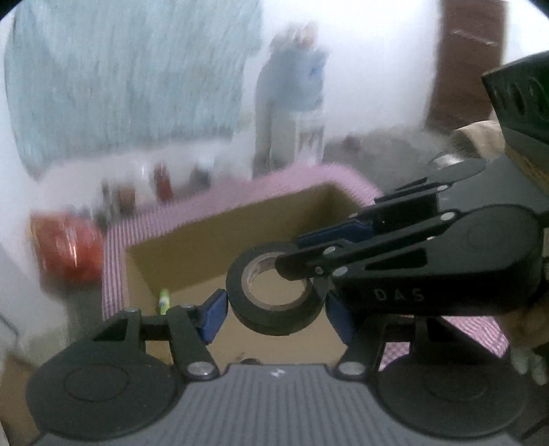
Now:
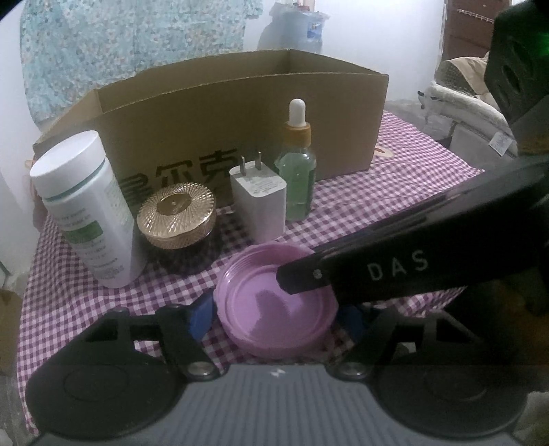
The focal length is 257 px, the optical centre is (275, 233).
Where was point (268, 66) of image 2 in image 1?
[315, 198]
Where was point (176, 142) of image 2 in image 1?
hidden
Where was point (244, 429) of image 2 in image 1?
on the gripper
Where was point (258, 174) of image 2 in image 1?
hidden
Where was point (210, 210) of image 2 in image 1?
hidden
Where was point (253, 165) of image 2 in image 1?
hidden
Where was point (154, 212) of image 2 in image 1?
hidden
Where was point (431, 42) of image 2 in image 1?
[422, 67]
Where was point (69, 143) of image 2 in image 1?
hidden
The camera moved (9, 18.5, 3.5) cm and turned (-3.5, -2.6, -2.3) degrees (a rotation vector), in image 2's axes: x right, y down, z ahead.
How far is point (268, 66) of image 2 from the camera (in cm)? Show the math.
Match in image 1: (315, 198)
Lens distortion: too large to triangulate
Estimated depth: about 33.4 cm
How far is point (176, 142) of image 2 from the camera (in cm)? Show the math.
Match in image 1: hidden, so can't triangulate
Estimated depth: about 16.6 cm
